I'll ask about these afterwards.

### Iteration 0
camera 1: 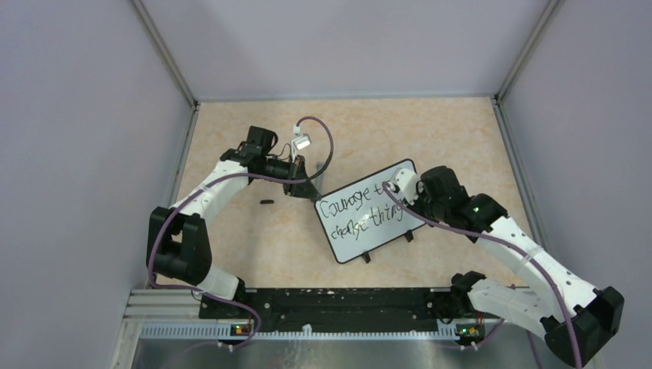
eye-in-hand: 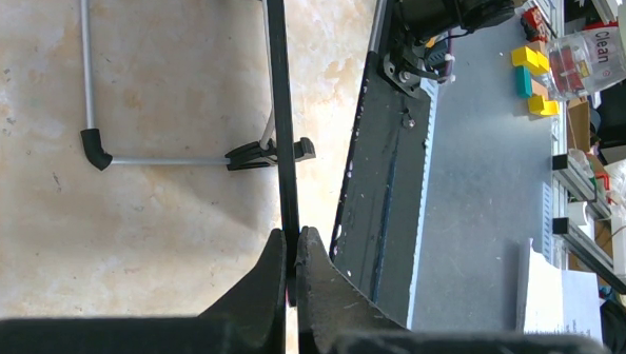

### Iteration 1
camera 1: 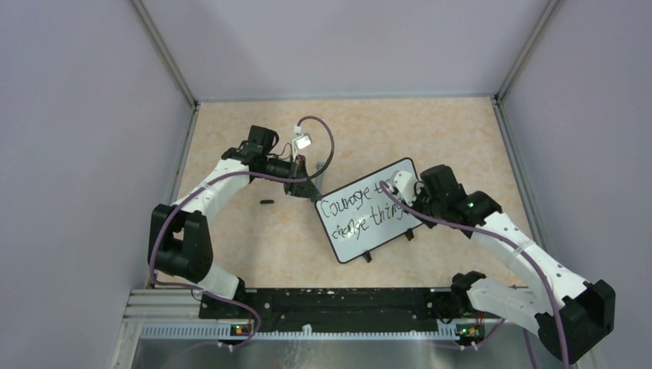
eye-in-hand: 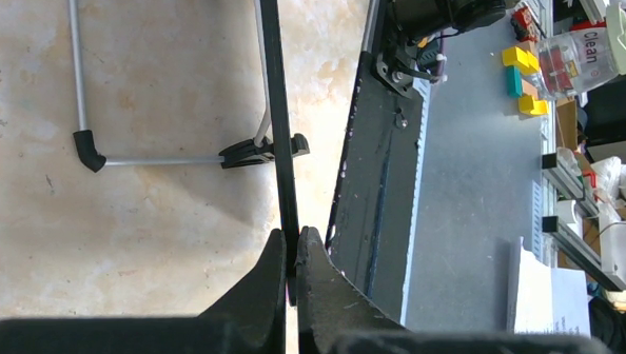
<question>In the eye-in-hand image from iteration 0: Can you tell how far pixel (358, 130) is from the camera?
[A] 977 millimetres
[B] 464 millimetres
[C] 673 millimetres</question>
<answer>[B]</answer>
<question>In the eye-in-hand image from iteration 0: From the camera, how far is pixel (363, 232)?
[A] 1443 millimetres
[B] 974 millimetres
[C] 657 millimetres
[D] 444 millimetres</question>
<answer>[D]</answer>
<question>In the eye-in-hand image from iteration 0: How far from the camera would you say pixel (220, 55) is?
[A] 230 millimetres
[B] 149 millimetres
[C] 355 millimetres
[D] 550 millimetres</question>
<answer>[C]</answer>
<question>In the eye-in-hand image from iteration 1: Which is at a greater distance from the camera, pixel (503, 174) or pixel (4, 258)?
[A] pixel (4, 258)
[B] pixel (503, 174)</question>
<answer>[B]</answer>
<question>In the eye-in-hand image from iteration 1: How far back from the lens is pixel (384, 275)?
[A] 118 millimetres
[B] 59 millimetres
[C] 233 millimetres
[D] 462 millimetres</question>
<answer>[D]</answer>
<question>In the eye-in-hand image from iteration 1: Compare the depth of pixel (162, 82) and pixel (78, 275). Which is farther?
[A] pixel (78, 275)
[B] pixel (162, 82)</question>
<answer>[B]</answer>
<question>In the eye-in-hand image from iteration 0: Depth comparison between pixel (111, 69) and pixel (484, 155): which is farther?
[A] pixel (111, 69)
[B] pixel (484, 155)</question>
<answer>[B]</answer>
